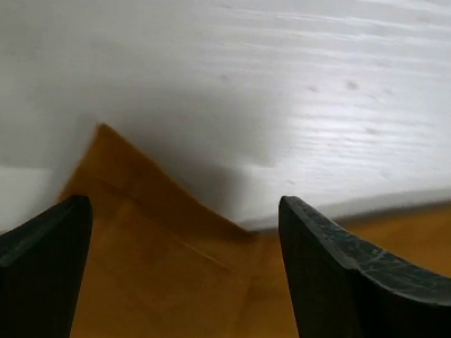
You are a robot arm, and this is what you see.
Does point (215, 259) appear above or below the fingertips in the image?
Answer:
below
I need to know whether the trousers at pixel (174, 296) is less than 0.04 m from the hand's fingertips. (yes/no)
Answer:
no
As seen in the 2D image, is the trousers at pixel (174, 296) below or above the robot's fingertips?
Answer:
below
